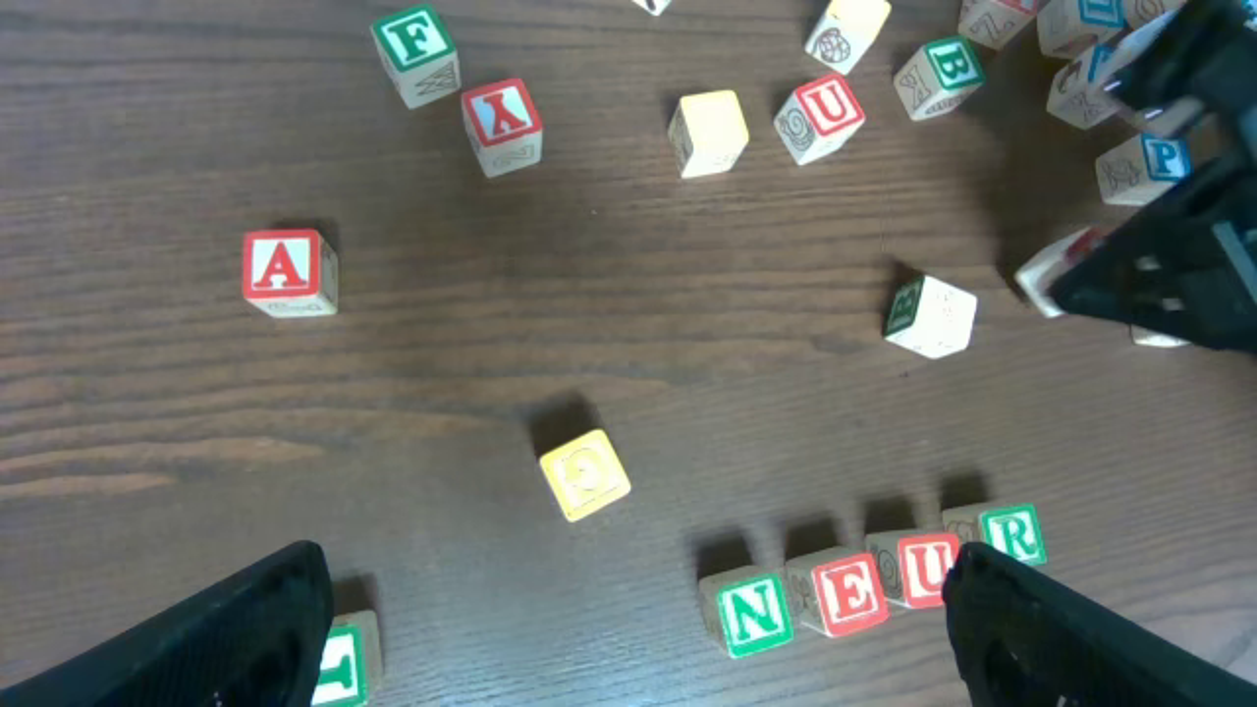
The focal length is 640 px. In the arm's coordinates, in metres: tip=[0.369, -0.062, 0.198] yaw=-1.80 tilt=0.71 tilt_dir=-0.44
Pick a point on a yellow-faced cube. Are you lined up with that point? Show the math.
Yellow-faced cube: at (586, 478)
Where the gripper would land if lowered straight down: (549, 531)
Gap right in the picture ≈ 0.013 m
Gap up in the picture ≈ 0.024 m
Picture right, in the arm's axes = (cos(yaw), sin(yaw)) = (cos(-1.80), sin(-1.80)) = (-0.227, -0.974)
Picture up, in the arm's axes = (-sin(yaw), cos(yaw)) = (0.974, -0.227)
Move = gap right * picture right + gap up * picture up = 0.013 * (-0.227, -0.974) + 0.024 * (0.974, -0.227) = (0.020, -0.018) m
Goal = tip + move = (0.369, -0.062) + (0.020, -0.018) = (0.389, -0.080) m
Distance to move = sqrt(0.020^2 + (-0.018)^2) = 0.027 m
Lined up (within 0.02 m)? 0.027 >= 0.02, so no
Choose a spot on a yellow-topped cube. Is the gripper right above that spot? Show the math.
Yellow-topped cube: at (710, 134)
Where the gripper would land if lowered straight down: (549, 531)
Gap right in the picture ≈ 0.067 m
Gap up in the picture ≈ 0.187 m
Picture right, in the arm's axes = (cos(yaw), sin(yaw)) = (cos(-1.80), sin(-1.80)) = (-0.227, -0.974)
Picture up, in the arm's axes = (-sin(yaw), cos(yaw)) = (0.974, -0.227)
Move = gap right * picture right + gap up * picture up = 0.067 * (-0.227, -0.974) + 0.187 * (0.974, -0.227) = (0.167, -0.108) m
Goal = tip + move = (0.369, -0.062) + (0.167, -0.108) = (0.536, -0.170) m
Distance to move = sqrt(0.167^2 + (-0.108)^2) = 0.199 m
Lined up (within 0.02 m)? 0.199 >= 0.02, so no
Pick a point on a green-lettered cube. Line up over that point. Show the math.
Green-lettered cube: at (417, 50)
Where the gripper would land if lowered straight down: (549, 531)
Gap right in the picture ≈ -0.072 m
Gap up in the picture ≈ 0.216 m
Picture right, in the arm's axes = (cos(yaw), sin(yaw)) = (cos(-1.80), sin(-1.80)) = (-0.227, -0.974)
Picture up, in the arm's axes = (-sin(yaw), cos(yaw)) = (0.974, -0.227)
Move = gap right * picture right + gap up * picture up = -0.072 * (-0.227, -0.974) + 0.216 * (0.974, -0.227) = (0.227, 0.021) m
Goal = tip + move = (0.369, -0.062) + (0.227, 0.021) = (0.596, -0.041) m
Distance to move = sqrt(0.227^2 + 0.021^2) = 0.228 m
Already lined up (within 0.02 m)? 0.228 >= 0.02, so no
